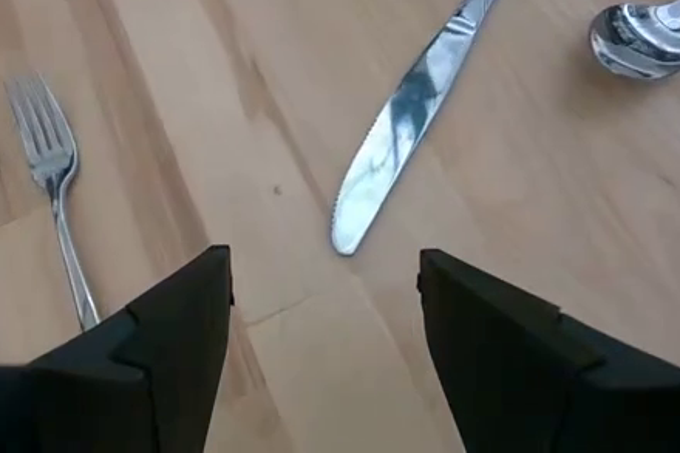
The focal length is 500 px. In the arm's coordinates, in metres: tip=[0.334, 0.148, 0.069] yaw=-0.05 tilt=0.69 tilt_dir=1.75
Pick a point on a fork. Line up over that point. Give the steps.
Fork: pixel (56, 190)
Where the gripper would land: (348, 293)
Offset right in the picture ≈ -0.116 m
Offset up in the picture ≈ 0.041 m
Picture right, in the arm's axes = (cos(yaw), sin(yaw)) = (cos(-0.05), sin(-0.05)) = (0.999, -0.050)
Picture up, in the arm's axes = (-sin(yaw), cos(yaw)) = (0.050, 0.999)
Move = offset right × picture right + offset up × picture up = -0.116 × (0.999, -0.050) + 0.041 × (0.050, 0.999) = (-0.114, 0.047) m
New position = tip + move = (0.334, 0.148) + (-0.114, 0.047) = (0.220, 0.195) m
Length of the move = √((-0.114)² + 0.047²) = 0.123 m
Lined up before moving (within 0.02 m)? 0.123 ≥ 0.02, so no
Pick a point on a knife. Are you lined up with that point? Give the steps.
Knife: pixel (404, 121)
Where the gripper would land: (348, 293)
Offset right in the picture ≈ 0.024 m
Offset up in the picture ≈ 0.066 m
Picture right, in the arm's axes = (cos(yaw), sin(yaw)) = (cos(-0.05), sin(-0.05)) = (0.999, -0.050)
Picture up, in the arm's axes = (-sin(yaw), cos(yaw)) = (0.050, 0.999)
Move = offset right × picture right + offset up × picture up = 0.024 × (0.999, -0.050) + 0.066 × (0.050, 0.999) = (0.027, 0.065) m
New position = tip + move = (0.334, 0.148) + (0.027, 0.065) = (0.361, 0.213) m
Length of the move = √(0.027² + 0.065²) = 0.070 m
Lined up (within 0.02 m)? 0.070 ≥ 0.02, so no
